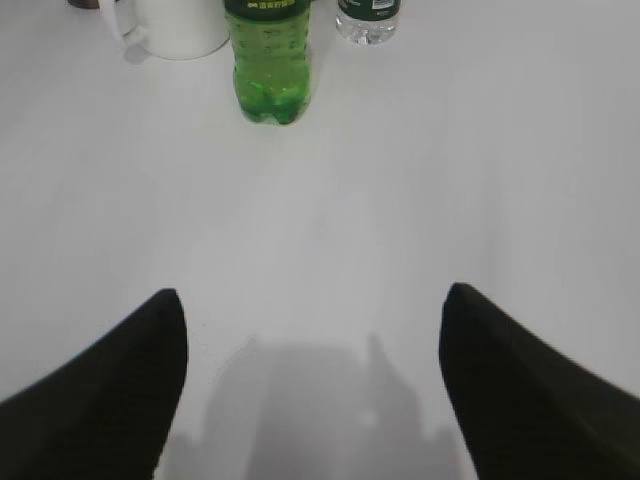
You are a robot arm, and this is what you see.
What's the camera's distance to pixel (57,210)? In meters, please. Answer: Approximately 0.291 m
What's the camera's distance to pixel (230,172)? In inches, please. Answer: Approximately 12.2 in
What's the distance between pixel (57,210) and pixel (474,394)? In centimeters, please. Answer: Approximately 26.9 cm
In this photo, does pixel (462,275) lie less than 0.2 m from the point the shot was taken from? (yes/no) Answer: No
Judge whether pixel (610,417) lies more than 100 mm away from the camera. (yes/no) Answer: No
